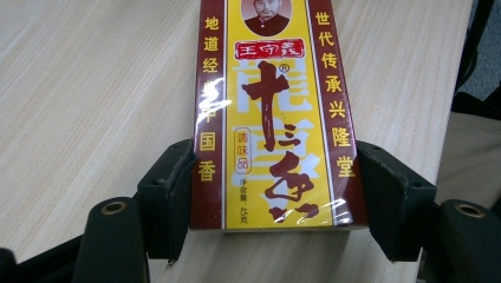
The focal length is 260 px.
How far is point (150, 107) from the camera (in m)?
0.13
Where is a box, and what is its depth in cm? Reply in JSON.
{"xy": [277, 182], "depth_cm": 7.6}
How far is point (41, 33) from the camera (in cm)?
14.7
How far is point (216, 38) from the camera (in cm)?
9.6
